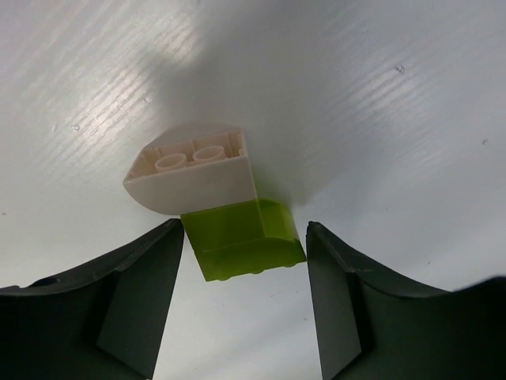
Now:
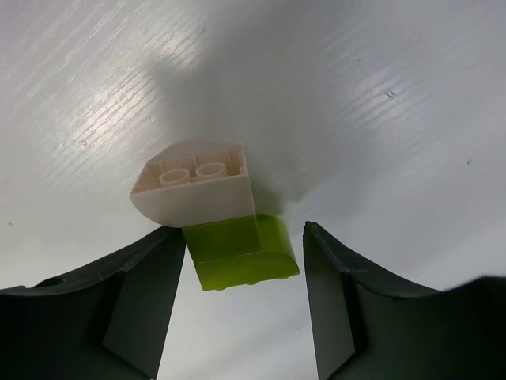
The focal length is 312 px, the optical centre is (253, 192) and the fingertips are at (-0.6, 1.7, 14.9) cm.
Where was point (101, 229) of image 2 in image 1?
[98, 220]
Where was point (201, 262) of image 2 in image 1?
[202, 251]
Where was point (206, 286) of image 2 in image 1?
[209, 277]
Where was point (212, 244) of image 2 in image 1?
[212, 231]
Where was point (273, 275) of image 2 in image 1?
[279, 263]
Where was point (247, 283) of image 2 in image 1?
[252, 272]
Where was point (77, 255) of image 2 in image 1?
[75, 249]
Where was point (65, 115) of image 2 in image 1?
[55, 97]
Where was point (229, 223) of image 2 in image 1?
[229, 209]
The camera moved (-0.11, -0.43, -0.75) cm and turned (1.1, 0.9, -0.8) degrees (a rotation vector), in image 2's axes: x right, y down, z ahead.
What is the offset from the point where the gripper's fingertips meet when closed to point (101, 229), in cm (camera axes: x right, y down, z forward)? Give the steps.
Match in image 1: (98, 220)
Lens distortion: small
Corrected for the turn = (98, 220) rotated by (-1.1, -0.9, 0.8) degrees = (91, 224)
Shift in x = 91 - 101 = -10 px
Pixels from centre = 91 - 253 = -162 px
Depth = (focal length × move right - pixels from centre × move ahead) / shift = (312 × (-0.11) - (-162) × (-0.75)) / (-10) = (-34.32 - 121.5) / (-10) = -155.82 / (-10) = 15.6 cm
Right of the camera = (x - centre x) × depth / focal length = (101 - 253) × 15.6 / 312 = -7.6 cm
Down from the camera = (y - centre y) × depth / focal length = (229 - 192) × 15.6 / 312 = 1.8 cm
Offset = (right, down, depth) - fingertips = (-7.6, 1.8, 15.6) - (-0.6, 1.7, 14.9) = (-7.0, 0.1, 0.7) cm
Would closing now pinch that exact spot? no
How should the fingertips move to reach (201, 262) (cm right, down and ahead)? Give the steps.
Match in image 1: (202, 251)
Lens distortion: small
Corrected for the turn = (202, 251) rotated by (-1.1, -0.9, 0.8) degrees = (196, 257)
Shift in x = 196 - 201 = -5 px, too small to triangulate
Depth ≈ 13.6 cm
Right of the camera = (x - centre x) × depth / focal length = (201 - 253) × 13.6 / 312 = -2.3 cm
Down from the camera = (y - centre y) × depth / focal length = (262 - 192) × 13.6 / 312 = 3.1 cm
Offset = (right, down, depth) - fingertips = (-2.3, 3.1, 13.6) - (-0.6, 1.7, 14.9) = (-1.7, 1.4, -1.3) cm
Would closing now pinch that exact spot? yes
